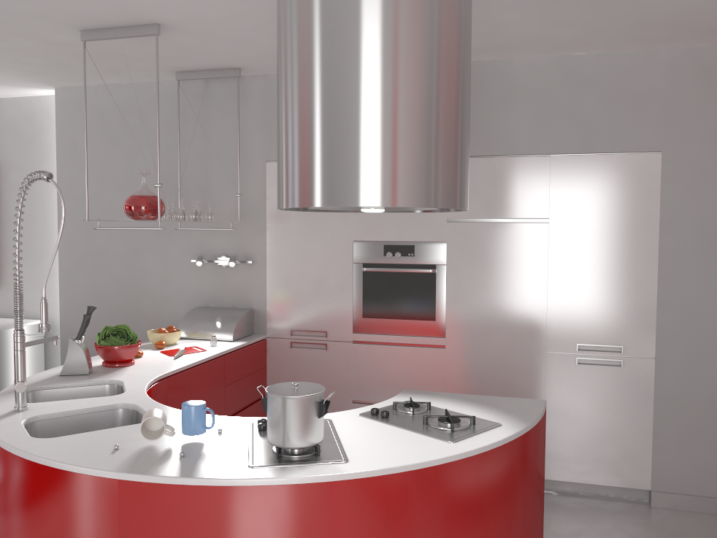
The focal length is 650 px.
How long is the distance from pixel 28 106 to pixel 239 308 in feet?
7.89

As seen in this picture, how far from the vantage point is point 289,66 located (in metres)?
2.00

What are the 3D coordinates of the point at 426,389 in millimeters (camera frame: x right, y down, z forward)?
(424, 756, 4065)

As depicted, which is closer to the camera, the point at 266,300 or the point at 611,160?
the point at 611,160

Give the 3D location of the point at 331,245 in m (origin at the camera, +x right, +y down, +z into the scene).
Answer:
(-0.17, -0.15, 4.18)

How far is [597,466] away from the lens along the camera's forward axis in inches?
150

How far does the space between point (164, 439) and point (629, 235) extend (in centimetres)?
278

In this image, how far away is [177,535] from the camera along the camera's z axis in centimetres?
185

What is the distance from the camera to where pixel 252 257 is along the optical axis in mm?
4333

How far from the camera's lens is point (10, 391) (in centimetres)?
279

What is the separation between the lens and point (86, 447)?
6.83 ft

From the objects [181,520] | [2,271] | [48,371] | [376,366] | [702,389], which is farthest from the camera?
[2,271]

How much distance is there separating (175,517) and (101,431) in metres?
0.58

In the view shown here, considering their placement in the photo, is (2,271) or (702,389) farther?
(2,271)

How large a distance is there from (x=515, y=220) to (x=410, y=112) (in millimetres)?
2147

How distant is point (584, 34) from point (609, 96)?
1.59 feet

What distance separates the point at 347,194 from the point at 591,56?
2472 millimetres

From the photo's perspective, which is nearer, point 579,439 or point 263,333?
point 579,439

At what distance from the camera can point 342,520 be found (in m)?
1.88

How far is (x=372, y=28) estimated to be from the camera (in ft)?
6.09

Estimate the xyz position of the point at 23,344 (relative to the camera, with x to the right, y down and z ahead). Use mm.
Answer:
(-1288, 289, 2494)

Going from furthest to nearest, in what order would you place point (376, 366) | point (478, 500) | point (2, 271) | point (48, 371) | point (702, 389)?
point (2, 271)
point (376, 366)
point (702, 389)
point (48, 371)
point (478, 500)

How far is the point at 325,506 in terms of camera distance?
1866 millimetres
